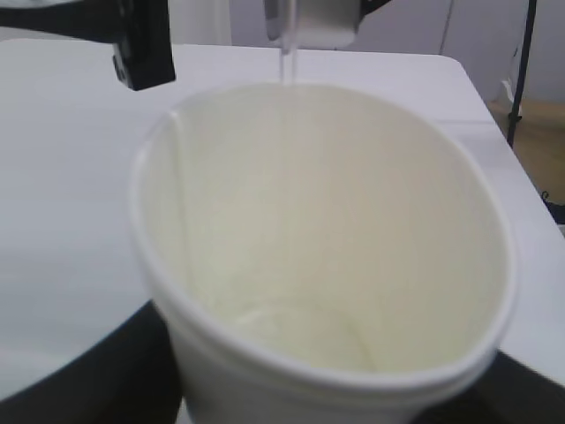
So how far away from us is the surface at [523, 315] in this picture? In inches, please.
8.5 inches.
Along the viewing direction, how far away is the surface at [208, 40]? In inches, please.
34.7 inches.
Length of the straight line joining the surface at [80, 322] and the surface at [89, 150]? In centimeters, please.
16.2 centimeters.
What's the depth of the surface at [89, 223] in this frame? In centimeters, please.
26.6 centimeters.
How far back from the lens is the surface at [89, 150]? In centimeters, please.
33.1 centimeters.
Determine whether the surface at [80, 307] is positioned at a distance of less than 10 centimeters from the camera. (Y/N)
N.
